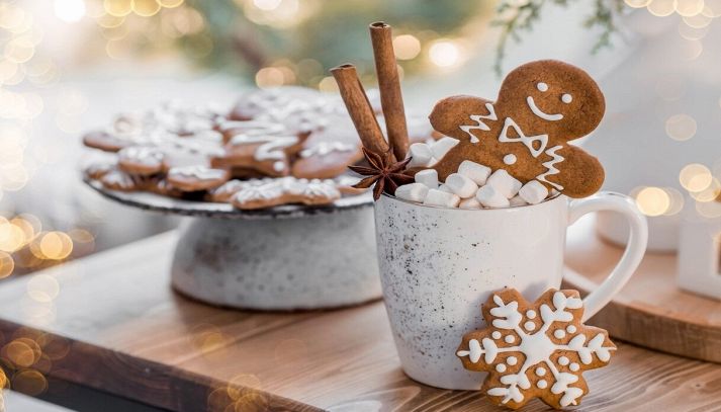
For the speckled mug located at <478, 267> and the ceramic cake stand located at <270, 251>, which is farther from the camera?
It's the ceramic cake stand.
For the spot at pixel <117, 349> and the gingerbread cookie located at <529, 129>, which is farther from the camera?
It's the spot at pixel <117, 349>.
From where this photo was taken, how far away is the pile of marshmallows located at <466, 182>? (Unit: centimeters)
That's 60.2 centimeters.
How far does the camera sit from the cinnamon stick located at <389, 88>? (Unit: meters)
Looks like 0.640 meters.
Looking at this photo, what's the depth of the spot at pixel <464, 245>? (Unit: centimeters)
I'd estimate 60.5 centimeters.
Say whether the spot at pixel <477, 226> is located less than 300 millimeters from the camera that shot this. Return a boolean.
false
